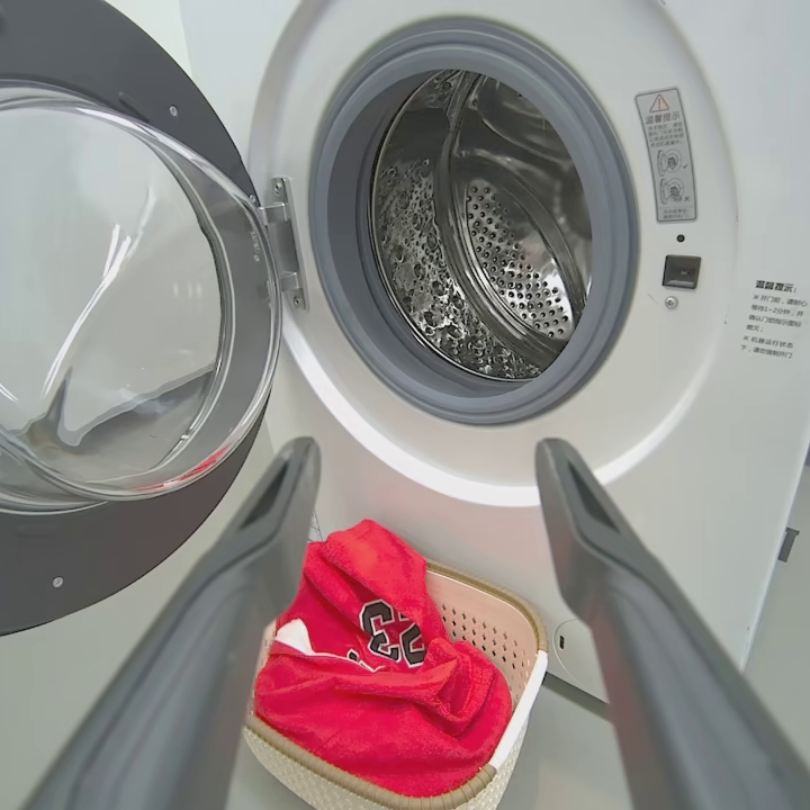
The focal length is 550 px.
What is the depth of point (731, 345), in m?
0.361
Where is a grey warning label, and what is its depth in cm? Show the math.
Location: (663, 116)
Endpoints: (658, 91), (680, 221)
Size in the image = √((680 - 658)² + (221 - 91)²) = 132 px
Real size ≈ 8.0 cm
Distance from the camera = focal length · real size / size in the image = 550 · 8.0 / 132 = 33.3 cm
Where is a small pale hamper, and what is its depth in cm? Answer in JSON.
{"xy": [493, 620], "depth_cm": 58.0}
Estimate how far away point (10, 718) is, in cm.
63.9
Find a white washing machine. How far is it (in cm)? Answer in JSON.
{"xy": [519, 249], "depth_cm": 83.3}
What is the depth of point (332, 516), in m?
0.732
